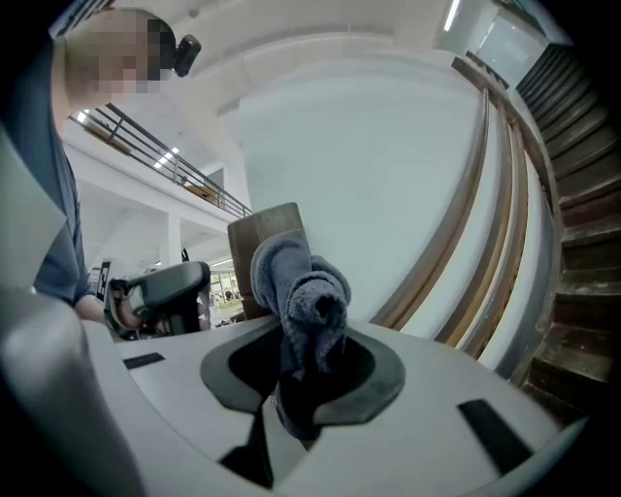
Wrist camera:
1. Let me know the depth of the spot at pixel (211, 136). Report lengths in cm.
329.1 cm.
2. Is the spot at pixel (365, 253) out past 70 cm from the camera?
Nope.
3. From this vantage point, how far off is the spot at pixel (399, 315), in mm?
292 mm.
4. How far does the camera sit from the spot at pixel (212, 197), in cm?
337.3 cm.
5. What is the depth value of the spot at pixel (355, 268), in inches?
15.1 in.
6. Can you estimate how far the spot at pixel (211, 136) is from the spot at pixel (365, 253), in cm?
543.2 cm.
